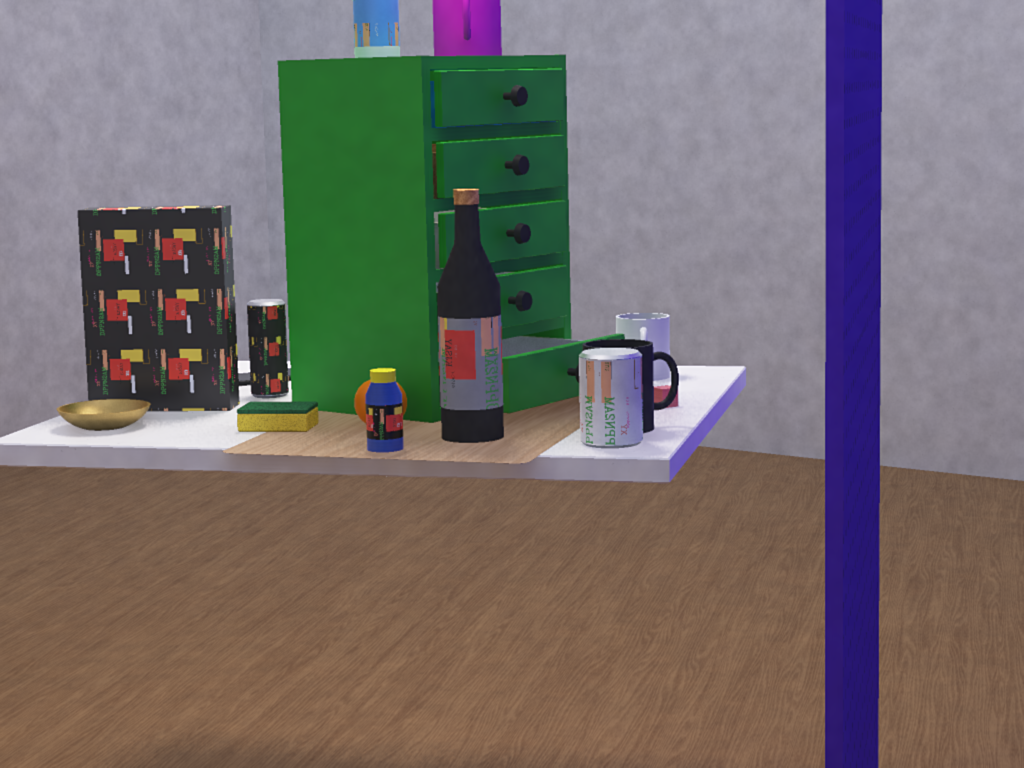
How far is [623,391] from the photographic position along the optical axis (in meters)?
2.28

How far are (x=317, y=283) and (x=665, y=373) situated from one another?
542 millimetres

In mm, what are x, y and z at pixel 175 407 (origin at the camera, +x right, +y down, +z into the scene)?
(-452, 32, 2630)

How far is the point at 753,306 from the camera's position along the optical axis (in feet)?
18.29

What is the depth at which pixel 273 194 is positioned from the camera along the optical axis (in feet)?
21.79

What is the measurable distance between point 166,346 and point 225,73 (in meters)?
4.00

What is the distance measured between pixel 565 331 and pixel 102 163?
366.5 centimetres

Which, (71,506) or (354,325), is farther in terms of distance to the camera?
(71,506)

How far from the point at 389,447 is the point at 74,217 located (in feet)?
12.88

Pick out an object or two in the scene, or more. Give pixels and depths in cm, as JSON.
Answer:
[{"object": "can", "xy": [611, 398], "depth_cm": 228.0}, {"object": "box", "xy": [160, 306], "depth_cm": 261.0}]

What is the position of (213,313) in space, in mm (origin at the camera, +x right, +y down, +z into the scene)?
(-397, -94, 2605)

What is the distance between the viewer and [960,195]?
5153mm

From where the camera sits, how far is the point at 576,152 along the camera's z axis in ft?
19.26

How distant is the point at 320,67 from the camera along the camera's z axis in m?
2.52

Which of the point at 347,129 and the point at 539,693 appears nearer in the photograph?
the point at 347,129

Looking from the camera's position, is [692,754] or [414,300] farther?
[692,754]

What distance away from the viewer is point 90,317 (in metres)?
2.62

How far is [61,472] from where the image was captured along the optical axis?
5.58 metres
